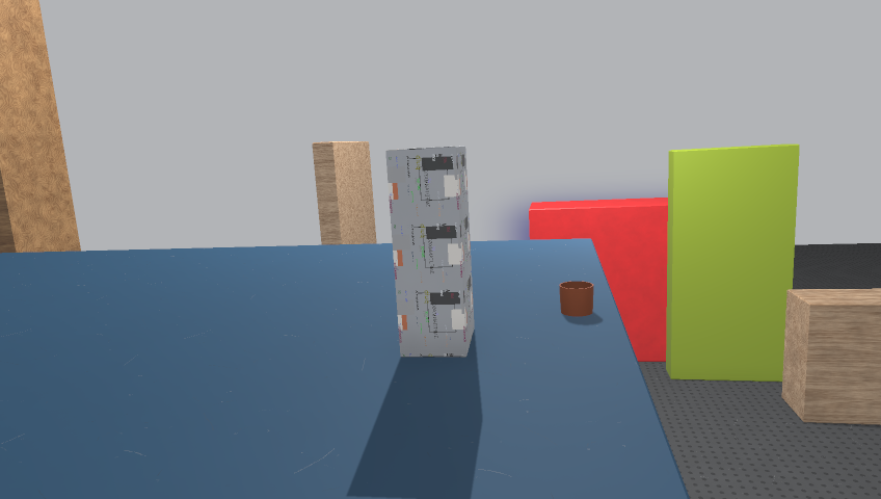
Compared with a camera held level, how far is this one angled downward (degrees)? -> 10°
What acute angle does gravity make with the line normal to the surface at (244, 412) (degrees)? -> 0°
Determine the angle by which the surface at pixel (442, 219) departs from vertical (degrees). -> 0°
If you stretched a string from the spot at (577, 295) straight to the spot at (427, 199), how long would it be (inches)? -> 9 inches
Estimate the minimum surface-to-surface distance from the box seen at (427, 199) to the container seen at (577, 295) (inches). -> 4 inches
